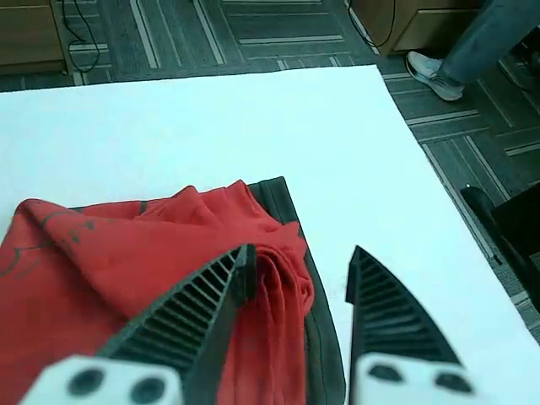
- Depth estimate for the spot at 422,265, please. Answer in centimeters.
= 33.1
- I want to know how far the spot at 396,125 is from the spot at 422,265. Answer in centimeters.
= 15.4
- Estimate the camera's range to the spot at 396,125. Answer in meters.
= 0.403
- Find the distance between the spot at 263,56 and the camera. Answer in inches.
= 58.0
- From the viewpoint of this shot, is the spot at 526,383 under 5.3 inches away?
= no
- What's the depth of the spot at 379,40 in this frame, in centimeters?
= 165.2
